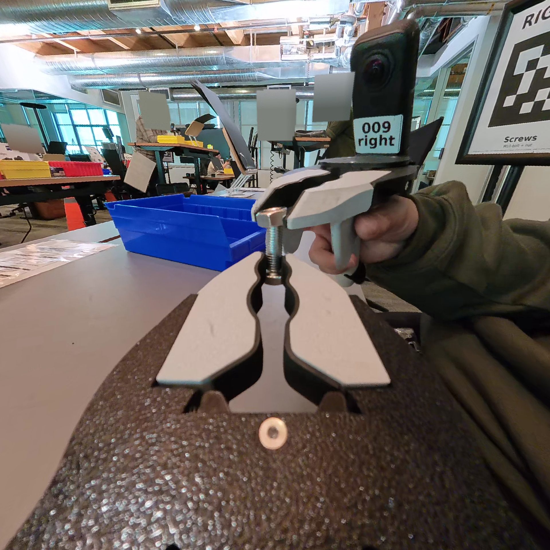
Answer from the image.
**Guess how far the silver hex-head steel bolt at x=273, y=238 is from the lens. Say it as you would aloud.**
twelve centimetres

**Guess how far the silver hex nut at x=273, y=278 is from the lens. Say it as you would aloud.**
twelve centimetres

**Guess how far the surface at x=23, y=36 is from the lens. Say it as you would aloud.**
four hundred four centimetres

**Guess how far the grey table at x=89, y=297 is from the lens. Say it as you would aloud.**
thirty-three centimetres

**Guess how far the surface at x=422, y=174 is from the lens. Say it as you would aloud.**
four hundred nineteen centimetres

